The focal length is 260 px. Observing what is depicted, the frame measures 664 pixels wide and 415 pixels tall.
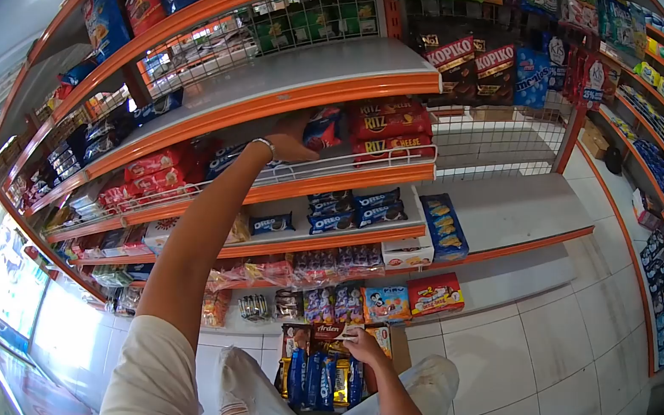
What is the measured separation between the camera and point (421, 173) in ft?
1.718

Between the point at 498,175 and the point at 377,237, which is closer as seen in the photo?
the point at 377,237

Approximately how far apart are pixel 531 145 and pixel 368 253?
858 millimetres

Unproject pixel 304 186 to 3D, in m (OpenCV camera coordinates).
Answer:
(-0.058, -0.045, 0.547)

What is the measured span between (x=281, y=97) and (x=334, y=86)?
0.292 feet

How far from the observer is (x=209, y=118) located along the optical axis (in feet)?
1.354

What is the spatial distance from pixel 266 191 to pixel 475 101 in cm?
56.0

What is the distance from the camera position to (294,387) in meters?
0.591

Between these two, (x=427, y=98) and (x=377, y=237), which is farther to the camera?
(x=377, y=237)

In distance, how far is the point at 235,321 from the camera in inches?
40.59

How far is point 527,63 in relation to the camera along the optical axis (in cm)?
48.5

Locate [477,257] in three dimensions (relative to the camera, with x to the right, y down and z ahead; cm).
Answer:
(49.5, 16.5, 78.0)

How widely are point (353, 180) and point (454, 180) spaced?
69.7cm

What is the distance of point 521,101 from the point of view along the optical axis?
1.818ft

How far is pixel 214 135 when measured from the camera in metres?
0.788

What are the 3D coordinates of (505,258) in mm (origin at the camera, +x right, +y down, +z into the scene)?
(640, 180, 795)

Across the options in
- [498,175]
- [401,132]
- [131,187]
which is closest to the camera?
[401,132]

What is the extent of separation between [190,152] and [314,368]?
2.236ft

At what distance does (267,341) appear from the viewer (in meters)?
1.038

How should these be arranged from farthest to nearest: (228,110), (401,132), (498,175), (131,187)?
(498,175), (131,187), (401,132), (228,110)

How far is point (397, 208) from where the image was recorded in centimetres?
65.4

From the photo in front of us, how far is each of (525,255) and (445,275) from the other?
350mm
